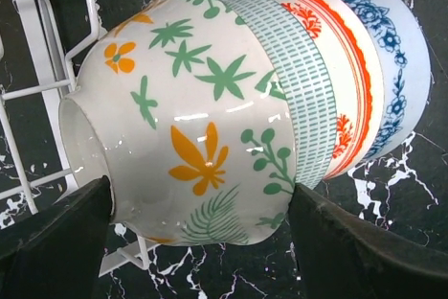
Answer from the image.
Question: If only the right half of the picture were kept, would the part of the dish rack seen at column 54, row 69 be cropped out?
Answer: yes

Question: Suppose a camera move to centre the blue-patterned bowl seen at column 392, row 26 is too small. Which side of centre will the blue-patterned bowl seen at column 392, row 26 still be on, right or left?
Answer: right

